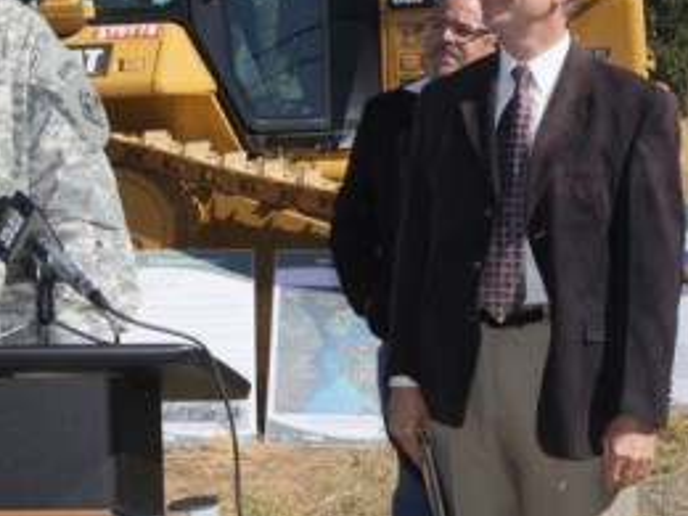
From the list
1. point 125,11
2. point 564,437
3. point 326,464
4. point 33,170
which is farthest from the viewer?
point 125,11

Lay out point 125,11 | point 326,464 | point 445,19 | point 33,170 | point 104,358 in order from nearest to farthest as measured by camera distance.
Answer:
point 104,358
point 33,170
point 445,19
point 326,464
point 125,11

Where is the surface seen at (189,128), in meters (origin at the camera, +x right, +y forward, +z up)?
(-0.88, 10.46, 0.73)

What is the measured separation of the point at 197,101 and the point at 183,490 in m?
3.15

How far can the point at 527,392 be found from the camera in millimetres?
3910

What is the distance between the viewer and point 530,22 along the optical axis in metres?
3.94

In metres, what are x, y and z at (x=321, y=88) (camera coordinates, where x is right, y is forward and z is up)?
(-0.13, 10.89, 1.00)

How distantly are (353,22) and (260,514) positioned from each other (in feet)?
15.2

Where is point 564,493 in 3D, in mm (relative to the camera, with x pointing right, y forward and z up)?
(464, 3951, -495)

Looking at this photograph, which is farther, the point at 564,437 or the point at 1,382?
the point at 564,437

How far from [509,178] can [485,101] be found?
198 millimetres

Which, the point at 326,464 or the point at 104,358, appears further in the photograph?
the point at 326,464

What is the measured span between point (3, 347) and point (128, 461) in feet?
0.96

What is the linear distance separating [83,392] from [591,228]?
162cm

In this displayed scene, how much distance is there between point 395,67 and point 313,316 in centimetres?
246

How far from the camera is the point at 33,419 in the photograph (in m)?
2.50

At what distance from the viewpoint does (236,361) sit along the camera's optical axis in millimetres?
9017

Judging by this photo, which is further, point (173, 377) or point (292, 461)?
point (292, 461)

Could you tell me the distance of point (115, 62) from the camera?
401 inches

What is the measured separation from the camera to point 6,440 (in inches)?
98.6

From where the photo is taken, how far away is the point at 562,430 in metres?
3.79

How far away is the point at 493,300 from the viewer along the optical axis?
390 centimetres

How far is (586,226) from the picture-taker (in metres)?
3.84
